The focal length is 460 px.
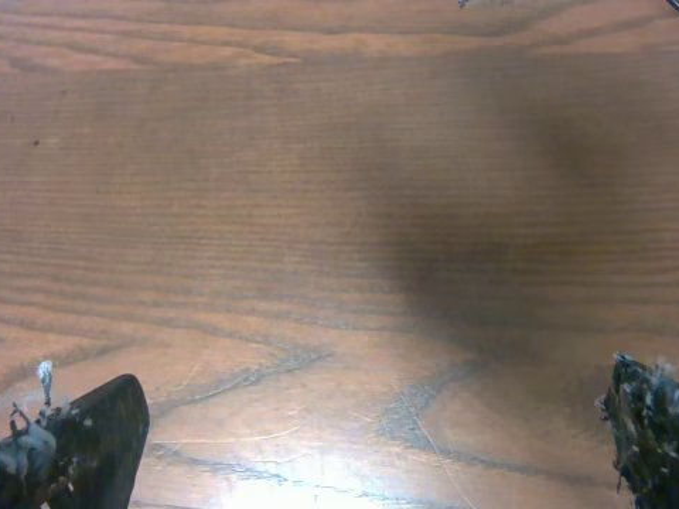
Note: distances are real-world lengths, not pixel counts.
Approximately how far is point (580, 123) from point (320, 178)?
0.500 feet

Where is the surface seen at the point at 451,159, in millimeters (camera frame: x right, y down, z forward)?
(65, -55, 260)

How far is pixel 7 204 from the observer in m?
0.30

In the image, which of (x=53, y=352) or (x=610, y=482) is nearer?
(x=610, y=482)

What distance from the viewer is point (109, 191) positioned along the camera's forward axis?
288mm

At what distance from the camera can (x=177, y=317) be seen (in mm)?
260

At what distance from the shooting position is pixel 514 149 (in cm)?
25.6

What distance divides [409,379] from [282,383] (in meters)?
0.07

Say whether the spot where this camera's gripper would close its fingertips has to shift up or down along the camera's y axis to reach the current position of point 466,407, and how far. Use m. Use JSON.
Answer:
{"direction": "down", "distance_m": 0.042}

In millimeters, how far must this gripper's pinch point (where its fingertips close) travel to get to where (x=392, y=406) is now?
144

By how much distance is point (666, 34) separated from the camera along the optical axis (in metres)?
0.26

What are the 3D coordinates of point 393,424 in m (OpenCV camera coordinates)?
(0.027, 0.085, 0.228)

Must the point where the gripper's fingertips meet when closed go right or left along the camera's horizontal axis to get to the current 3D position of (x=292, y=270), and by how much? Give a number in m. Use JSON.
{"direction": "left", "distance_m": 0.031}

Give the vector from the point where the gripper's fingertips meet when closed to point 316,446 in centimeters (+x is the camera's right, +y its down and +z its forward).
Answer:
(-1.6, 6.2, 13.6)

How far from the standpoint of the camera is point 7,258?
0.29 meters

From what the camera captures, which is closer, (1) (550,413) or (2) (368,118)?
(1) (550,413)

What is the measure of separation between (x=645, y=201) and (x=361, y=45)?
190mm

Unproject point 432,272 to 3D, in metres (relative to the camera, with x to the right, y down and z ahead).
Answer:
(0.050, 0.009, 0.245)

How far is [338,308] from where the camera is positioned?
24.8 cm

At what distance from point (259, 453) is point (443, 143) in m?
0.20

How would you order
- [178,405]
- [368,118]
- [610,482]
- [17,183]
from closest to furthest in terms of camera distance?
[610,482], [178,405], [368,118], [17,183]

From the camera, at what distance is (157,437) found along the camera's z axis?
244 mm

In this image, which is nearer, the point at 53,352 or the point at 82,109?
the point at 53,352

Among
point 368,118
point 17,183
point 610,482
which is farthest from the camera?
point 17,183

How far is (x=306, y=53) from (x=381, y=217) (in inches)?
4.80

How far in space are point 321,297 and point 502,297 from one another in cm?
9.6

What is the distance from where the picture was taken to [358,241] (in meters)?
0.26
